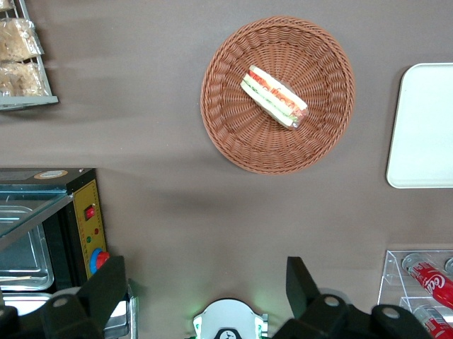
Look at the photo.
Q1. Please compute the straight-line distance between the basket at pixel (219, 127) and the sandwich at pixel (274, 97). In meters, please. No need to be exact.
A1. 0.13 meters

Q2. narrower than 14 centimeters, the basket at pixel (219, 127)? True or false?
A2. False

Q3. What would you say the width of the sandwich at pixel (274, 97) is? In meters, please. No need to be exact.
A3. 0.05 meters

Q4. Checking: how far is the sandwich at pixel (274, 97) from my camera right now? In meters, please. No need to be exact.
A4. 0.48 meters

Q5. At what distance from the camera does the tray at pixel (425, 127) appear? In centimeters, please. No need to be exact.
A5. 59 centimeters

